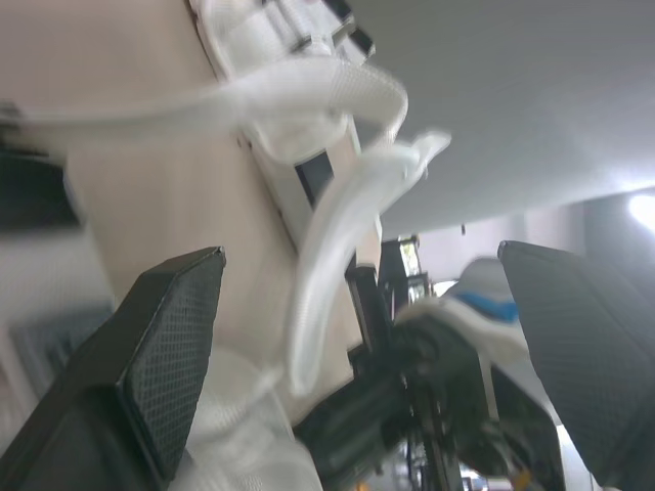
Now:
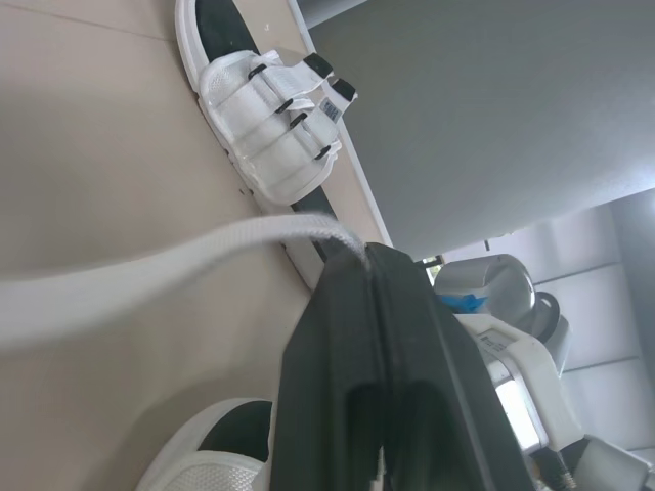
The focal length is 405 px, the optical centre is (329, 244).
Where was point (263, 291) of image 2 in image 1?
[255, 263]
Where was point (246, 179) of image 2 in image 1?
[245, 129]
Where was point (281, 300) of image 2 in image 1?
[273, 275]
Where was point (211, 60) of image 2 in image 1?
out of view
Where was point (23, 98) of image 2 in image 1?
out of view
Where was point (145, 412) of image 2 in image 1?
hidden
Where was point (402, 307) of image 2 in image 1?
on the gripper
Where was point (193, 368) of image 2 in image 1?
hidden
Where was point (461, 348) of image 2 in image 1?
on the gripper
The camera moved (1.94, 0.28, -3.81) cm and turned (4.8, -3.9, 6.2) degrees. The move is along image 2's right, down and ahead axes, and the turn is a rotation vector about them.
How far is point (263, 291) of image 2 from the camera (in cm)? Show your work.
Same point in image 1: (255, 263)
Lens distortion: small
With the camera's turn undone = (255, 263) rotated by (-4.8, 3.9, -6.2) degrees = (287, 303)
Shift in x = 287 - 263 = 24 px
Pixels from centre = 287 - 329 = -42 px
Depth = (focal length * move right - pixels from centre * move ahead) / shift = (405 * 1.94 - (-42) * (-3.81)) / 24 = (785.7 - 160.02) / 24 = 625.68 / 24 = 26.1 cm
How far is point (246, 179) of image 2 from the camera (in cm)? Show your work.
Same point in image 1: (245, 129)
Lens distortion: small
With the camera's turn undone = (245, 129) rotated by (-4.8, 3.9, -6.2) degrees = (265, 174)
Shift in x = 265 - 246 = 19 px
Pixels from centre = 265 - 329 = -64 px
Depth = (focal length * move right - pixels from centre * move ahead) / shift = (405 * 1.94 - (-64) * (-3.81)) / 19 = (785.7 - 243.84) / 19 = 541.86 / 19 = 28.5 cm
